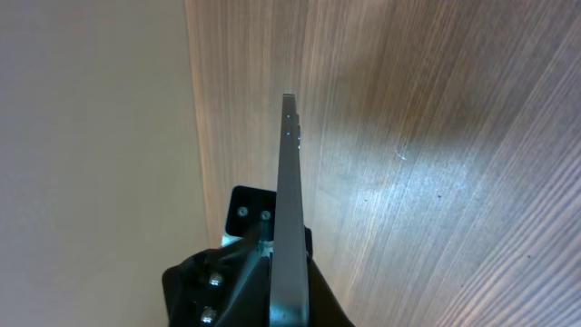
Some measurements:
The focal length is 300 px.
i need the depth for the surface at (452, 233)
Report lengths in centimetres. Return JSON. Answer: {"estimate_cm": 34.2}
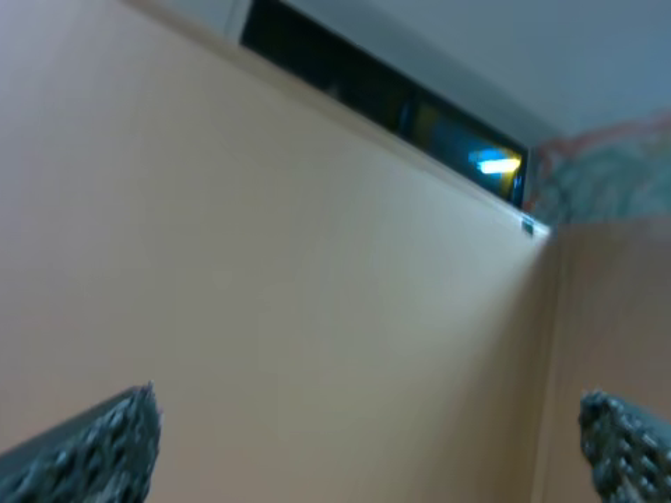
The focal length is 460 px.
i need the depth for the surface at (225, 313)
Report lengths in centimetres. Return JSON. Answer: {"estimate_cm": 60.7}
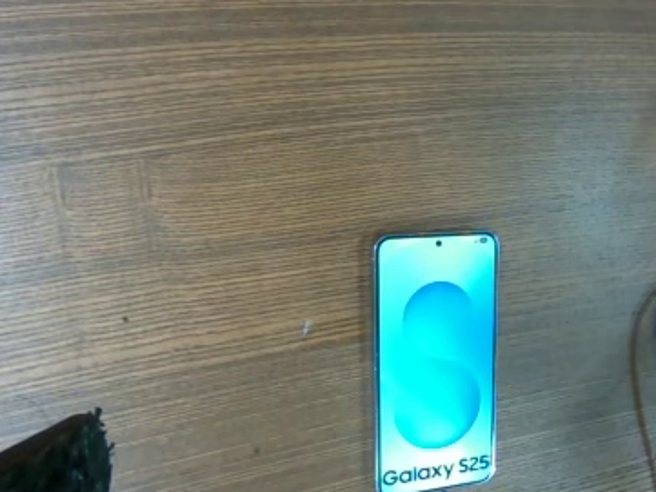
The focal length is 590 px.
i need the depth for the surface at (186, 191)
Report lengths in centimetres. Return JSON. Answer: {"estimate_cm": 28.6}
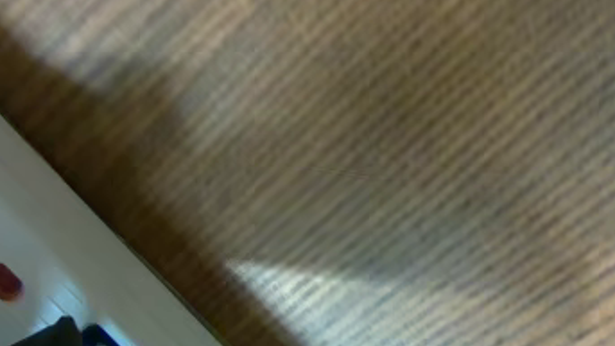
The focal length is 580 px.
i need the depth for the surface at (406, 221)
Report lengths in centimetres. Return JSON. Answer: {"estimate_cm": 10.8}
